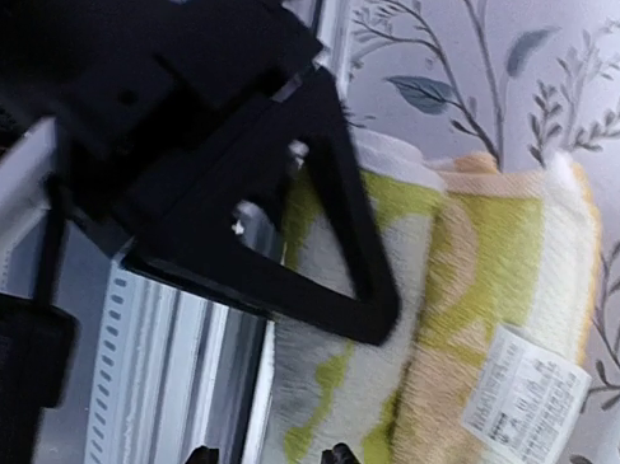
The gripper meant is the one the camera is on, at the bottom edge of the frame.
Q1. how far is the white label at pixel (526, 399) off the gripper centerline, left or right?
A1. 6.5 cm right.

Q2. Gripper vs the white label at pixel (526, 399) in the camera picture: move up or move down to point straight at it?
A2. Up.

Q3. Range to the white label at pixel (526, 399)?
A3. Around 9.2 cm.

